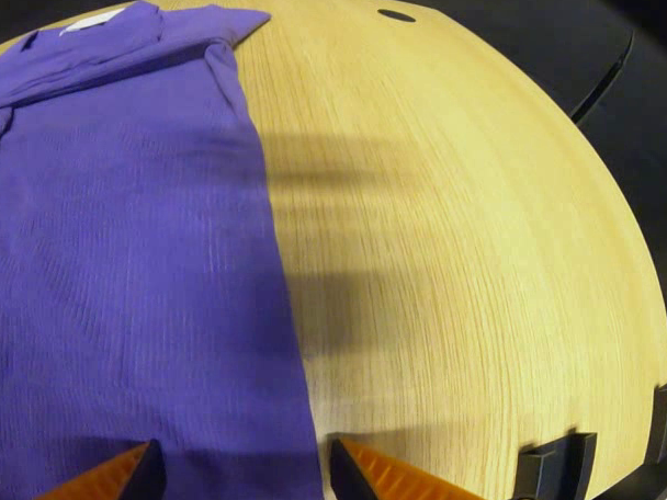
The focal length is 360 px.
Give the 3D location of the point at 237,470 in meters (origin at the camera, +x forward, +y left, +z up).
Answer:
(0.110, 0.033, -0.099)

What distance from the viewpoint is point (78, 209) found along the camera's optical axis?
144 mm

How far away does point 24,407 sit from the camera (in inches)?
3.67

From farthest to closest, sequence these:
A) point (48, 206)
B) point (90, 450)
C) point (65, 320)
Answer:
1. point (48, 206)
2. point (65, 320)
3. point (90, 450)

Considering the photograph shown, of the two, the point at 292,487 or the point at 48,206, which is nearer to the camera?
the point at 292,487

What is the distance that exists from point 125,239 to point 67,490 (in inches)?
4.95

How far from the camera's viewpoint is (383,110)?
0.23 metres

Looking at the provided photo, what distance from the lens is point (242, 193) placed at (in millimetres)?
170

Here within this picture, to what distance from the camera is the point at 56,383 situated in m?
0.10

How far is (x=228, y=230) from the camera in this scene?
15.8cm

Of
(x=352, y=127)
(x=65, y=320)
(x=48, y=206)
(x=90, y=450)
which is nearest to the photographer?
(x=90, y=450)

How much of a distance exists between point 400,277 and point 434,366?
5.0 centimetres

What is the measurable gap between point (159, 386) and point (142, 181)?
0.12m

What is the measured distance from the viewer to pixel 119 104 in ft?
0.61

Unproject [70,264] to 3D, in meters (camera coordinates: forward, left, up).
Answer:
(0.130, 0.120, -0.003)

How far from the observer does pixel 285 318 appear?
14.6 centimetres

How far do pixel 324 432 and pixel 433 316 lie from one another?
79 millimetres

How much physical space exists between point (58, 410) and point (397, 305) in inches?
6.41

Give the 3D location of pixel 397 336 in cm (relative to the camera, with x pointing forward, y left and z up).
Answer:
(15.4, -3.0, -4.3)

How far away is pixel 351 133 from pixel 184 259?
13.5 cm

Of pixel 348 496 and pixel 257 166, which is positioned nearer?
pixel 348 496

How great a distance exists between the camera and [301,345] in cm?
14.3
